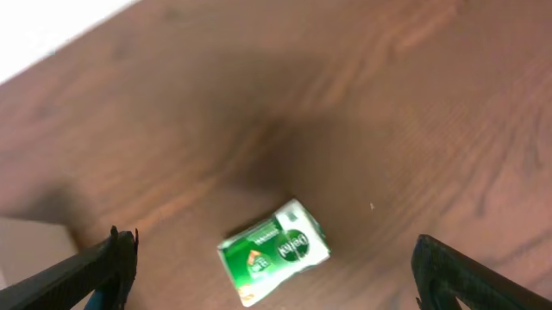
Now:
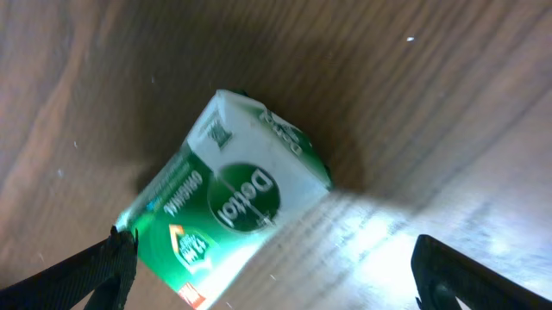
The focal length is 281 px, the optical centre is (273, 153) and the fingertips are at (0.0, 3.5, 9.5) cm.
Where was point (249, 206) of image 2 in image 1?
[294, 249]
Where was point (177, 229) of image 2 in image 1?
[256, 253]
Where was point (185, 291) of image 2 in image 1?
[244, 289]
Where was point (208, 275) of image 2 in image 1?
[261, 281]
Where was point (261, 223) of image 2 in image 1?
[297, 258]
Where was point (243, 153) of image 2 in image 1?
[299, 226]
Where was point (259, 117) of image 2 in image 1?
[308, 215]
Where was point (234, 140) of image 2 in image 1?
[297, 220]
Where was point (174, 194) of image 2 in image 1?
[262, 236]
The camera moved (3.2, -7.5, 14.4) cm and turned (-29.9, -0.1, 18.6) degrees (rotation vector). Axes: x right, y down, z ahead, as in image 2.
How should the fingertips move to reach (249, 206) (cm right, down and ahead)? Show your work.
In image 1: (294, 249)
Lens distortion: small
With the camera's turn undone = (294, 249) rotated by (29.9, 0.1, -18.6) degrees = (299, 89)
Parallax in y = 89 − 206 = -117 px
Pixels from centre = 89 − 153 = -64 px
Depth = (focal length × move down − pixels from centre × move ahead) ÷ parallax = (281 × (-7.5) − (-64) × 14.4) ÷ (-117) = (-2107.5 − (-921.6)) ÷ (-117) = -1185.9 ÷ (-117) = 10.1 cm
Right of the camera = (x − centre x) × depth ÷ focal length = (249 − 273) × 10.1 ÷ 281 = -0.9 cm
Down from the camera = (y − centre y) × depth ÷ focal length = (206 − 153) × 10.1 ÷ 281 = 1.9 cm
From the fingertips = (right, down, depth) − fingertips = (-0.9, 1.9, 10.1) − (0.0, 3.5, 9.5) = (-0.9, -1.6, 0.6) cm
Is that point where the fingertips would close? maybe
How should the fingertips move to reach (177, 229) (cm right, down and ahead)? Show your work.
In image 1: (256, 253)
Lens distortion: small
With the camera's turn undone = (256, 253) rotated by (29.9, 0.1, -18.6) degrees = (265, 105)
Parallax in y = 105 − 229 = -124 px
Pixels from centre = 105 − 153 = -48 px
Depth = (focal length × move down − pixels from centre × move ahead) ÷ parallax = (281 × (-7.5) − (-48) × 14.4) ÷ (-124) = (-2107.5 − (-691.2)) ÷ (-124) = -1416.3 ÷ (-124) = 11.4 cm
Right of the camera = (x − centre x) × depth ÷ focal length = (177 − 273) × 11.4 ÷ 281 = -3.9 cm
Down from the camera = (y − centre y) × depth ÷ focal length = (229 − 153) × 11.4 ÷ 281 = 3.1 cm
From the fingertips = (right, down, depth) − fingertips = (-3.9, 3.1, 11.4) − (0.0, 3.5, 9.5) = (-3.9, -0.4, 1.9) cm
Is that point where the fingertips would close? no
